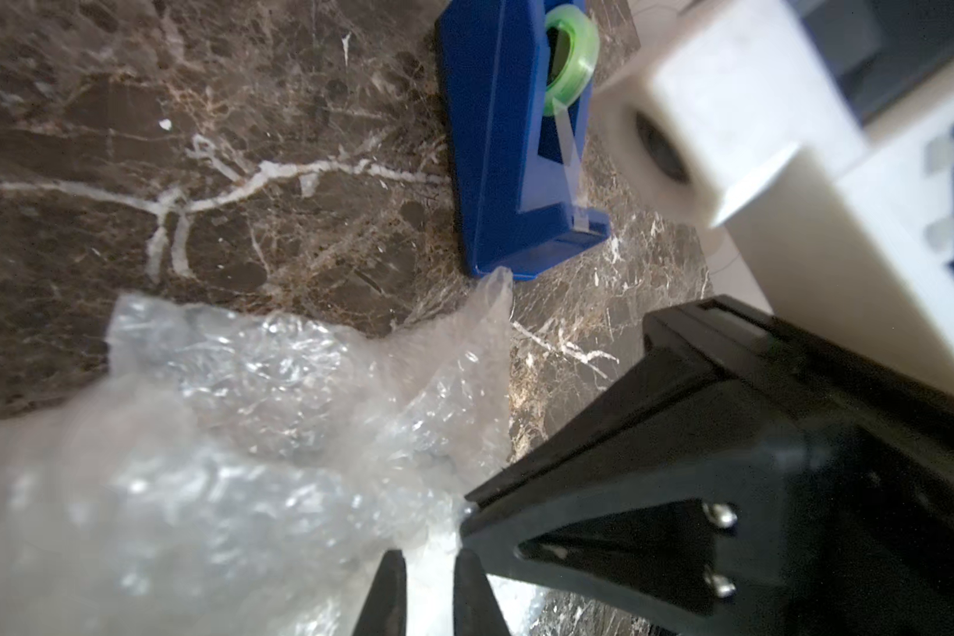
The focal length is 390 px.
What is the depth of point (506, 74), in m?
0.200
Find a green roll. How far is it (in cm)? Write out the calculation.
Position in the image: (571, 30)
Endpoints: (551, 60), (597, 60)
Apparent size = 597 - 551 = 46 px
Physical size ≈ 2.2 cm
Depth = focal length · physical size / apparent size = 390 · 2.2 / 46 = 18.7 cm
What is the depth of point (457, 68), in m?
0.224
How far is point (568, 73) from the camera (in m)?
0.196
